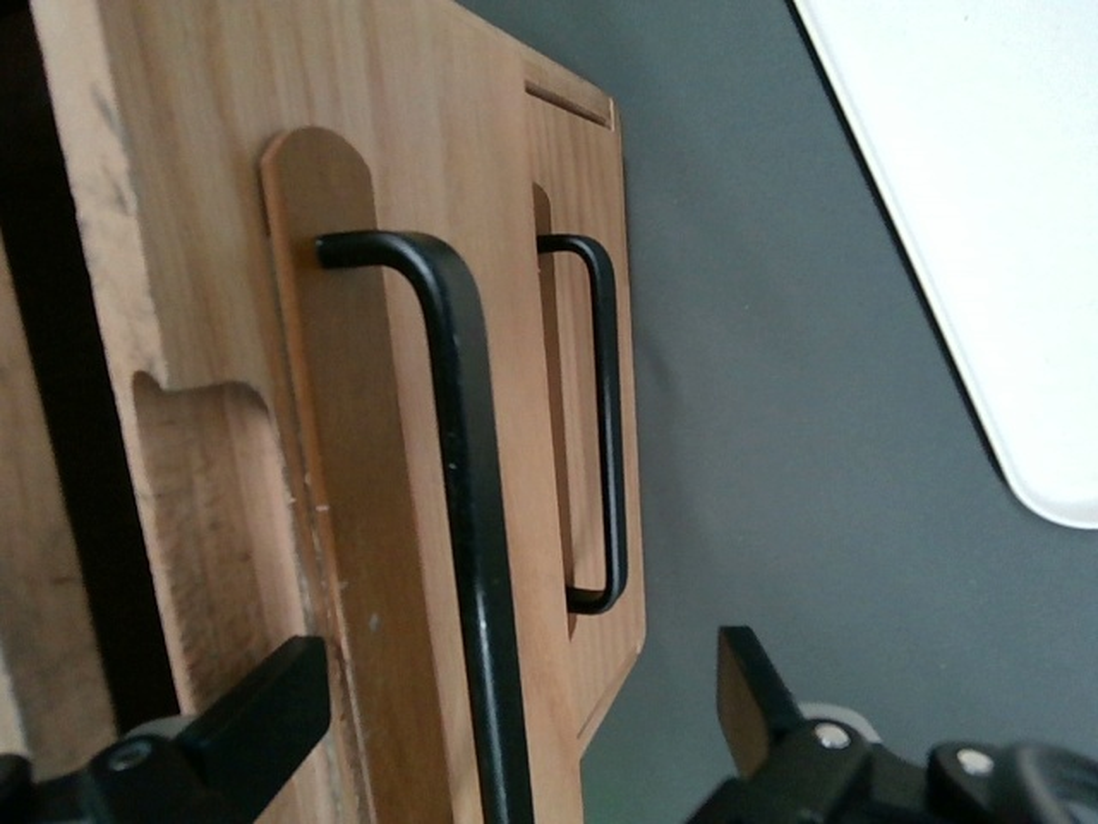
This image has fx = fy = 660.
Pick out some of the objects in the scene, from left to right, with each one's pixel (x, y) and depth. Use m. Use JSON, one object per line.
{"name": "wooden cabinet", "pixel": [282, 447], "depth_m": 0.141}
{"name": "white board", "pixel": [975, 122], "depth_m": 0.307}

